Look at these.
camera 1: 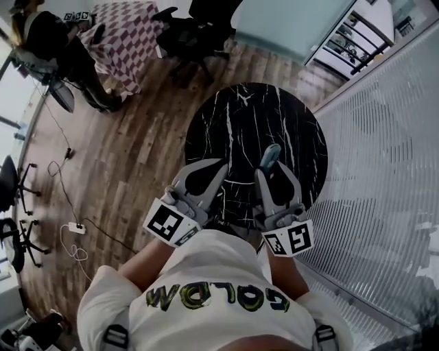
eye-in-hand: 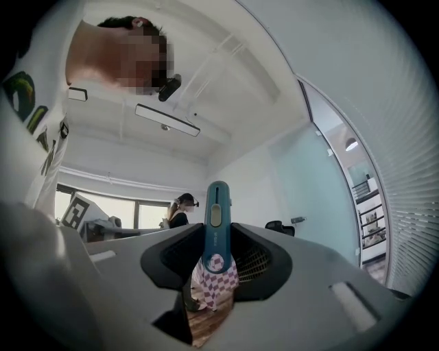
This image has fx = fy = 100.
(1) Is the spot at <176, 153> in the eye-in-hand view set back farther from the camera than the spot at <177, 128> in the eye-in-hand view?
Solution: Yes
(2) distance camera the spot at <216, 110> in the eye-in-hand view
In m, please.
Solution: 2.25 m
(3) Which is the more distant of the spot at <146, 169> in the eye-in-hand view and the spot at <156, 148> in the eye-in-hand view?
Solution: The spot at <156, 148> in the eye-in-hand view
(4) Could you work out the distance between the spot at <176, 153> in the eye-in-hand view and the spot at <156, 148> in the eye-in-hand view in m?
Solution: 0.65 m
